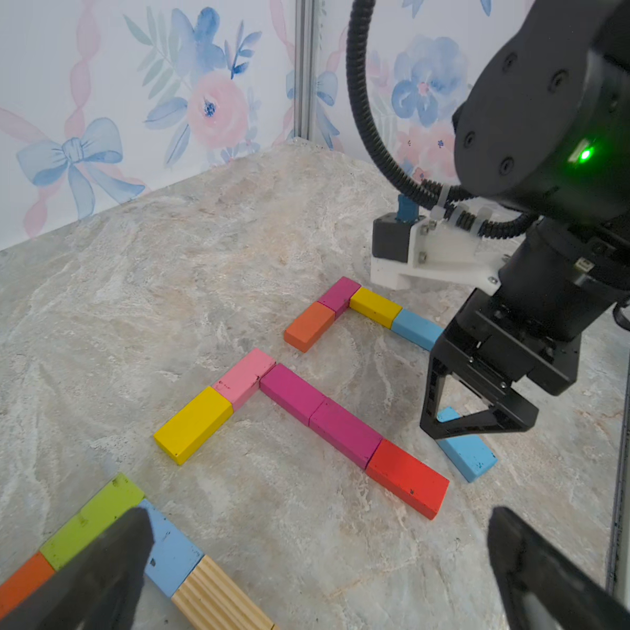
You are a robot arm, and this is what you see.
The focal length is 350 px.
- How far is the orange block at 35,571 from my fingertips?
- 244 mm.
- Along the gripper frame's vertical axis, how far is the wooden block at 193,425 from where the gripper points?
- Down 122 mm.
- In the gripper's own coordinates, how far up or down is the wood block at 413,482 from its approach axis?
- Down 145 mm.
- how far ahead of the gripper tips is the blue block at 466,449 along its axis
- 160 mm.
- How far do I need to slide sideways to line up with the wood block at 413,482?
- Right 73 mm.
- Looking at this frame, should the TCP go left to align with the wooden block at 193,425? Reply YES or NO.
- YES.
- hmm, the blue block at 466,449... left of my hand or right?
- Right.
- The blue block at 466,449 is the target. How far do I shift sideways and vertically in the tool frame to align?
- Right 124 mm; down 141 mm.
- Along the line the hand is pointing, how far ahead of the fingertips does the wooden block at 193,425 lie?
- 167 mm.
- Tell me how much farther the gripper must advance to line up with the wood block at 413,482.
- 132 mm.
